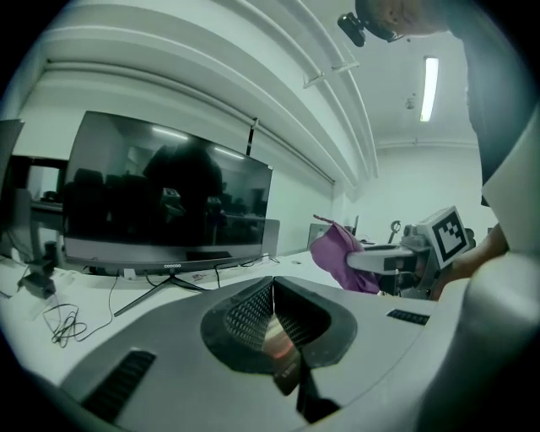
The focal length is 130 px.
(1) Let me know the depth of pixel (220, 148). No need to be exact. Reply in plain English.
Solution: Looks like 33 cm.
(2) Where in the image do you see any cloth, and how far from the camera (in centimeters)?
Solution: (339, 256), 19 cm
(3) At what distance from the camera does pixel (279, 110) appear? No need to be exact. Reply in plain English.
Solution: The depth is 82 cm.
